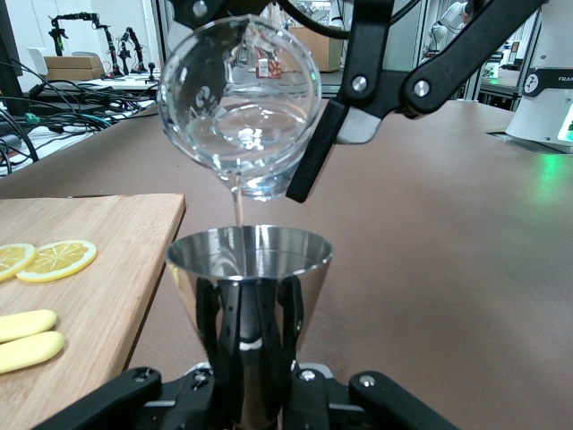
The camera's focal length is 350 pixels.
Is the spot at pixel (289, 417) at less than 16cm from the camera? yes
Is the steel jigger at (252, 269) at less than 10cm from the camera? no
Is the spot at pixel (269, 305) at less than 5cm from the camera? no
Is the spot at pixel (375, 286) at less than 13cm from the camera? no
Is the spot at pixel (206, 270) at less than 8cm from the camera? no
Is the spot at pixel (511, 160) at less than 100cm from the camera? yes
